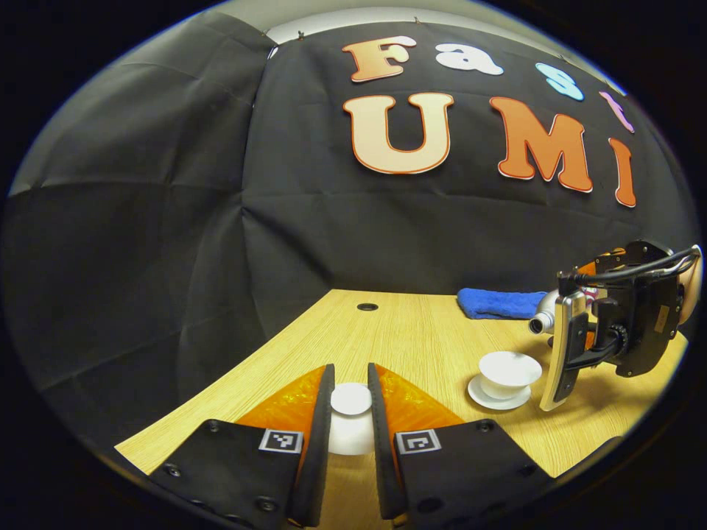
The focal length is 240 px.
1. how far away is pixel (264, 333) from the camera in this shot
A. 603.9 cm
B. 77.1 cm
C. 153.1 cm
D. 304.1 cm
B
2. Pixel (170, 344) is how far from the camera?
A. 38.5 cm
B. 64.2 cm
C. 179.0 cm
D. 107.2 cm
A
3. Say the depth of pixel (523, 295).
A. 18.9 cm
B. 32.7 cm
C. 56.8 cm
C
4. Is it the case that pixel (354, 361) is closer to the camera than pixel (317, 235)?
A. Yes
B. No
A
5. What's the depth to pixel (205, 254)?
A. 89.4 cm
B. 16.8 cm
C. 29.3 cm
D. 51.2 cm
D
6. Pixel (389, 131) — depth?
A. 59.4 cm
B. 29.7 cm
A
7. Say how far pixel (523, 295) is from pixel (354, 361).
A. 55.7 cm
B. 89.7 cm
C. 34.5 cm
A
